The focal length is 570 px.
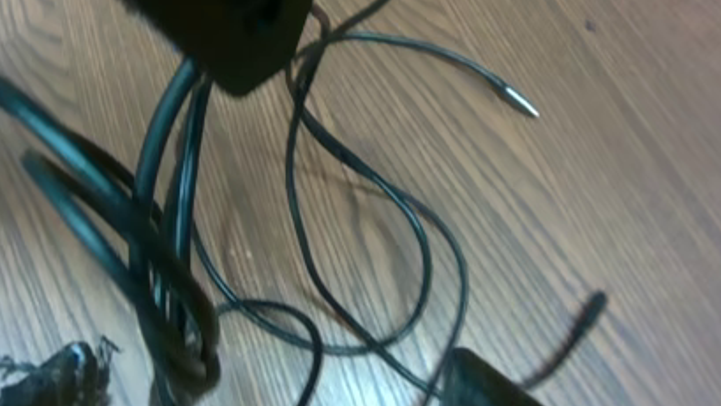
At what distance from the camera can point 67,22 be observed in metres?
0.404

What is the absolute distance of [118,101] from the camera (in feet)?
1.268

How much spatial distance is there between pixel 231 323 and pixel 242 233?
57 millimetres

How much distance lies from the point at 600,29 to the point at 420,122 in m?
0.170

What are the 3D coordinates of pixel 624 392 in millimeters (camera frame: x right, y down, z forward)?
(152, 110, 365)

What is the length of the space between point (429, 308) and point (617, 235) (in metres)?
0.137

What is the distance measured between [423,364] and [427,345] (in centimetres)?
1.1

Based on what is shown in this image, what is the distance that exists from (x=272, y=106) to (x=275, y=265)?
0.115m

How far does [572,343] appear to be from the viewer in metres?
0.371

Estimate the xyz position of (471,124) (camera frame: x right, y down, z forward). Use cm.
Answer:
(7.7, -5.6, 41.7)

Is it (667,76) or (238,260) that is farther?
(667,76)

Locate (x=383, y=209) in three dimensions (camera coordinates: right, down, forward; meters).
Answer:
(0.014, 0.004, 0.385)

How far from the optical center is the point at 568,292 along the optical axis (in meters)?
0.382

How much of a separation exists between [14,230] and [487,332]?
30.5 centimetres

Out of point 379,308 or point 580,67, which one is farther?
point 580,67

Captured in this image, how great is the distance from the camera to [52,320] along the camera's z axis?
0.330 metres

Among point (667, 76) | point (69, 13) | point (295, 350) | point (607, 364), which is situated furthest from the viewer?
point (667, 76)

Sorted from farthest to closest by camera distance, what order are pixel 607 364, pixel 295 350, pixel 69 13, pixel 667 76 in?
pixel 667 76, pixel 69 13, pixel 607 364, pixel 295 350

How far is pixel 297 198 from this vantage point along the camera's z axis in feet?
1.243

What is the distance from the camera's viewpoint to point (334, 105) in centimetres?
40.8

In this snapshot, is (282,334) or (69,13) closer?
(282,334)

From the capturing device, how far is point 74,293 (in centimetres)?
33.7

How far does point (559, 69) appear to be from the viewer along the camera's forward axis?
1.457 feet
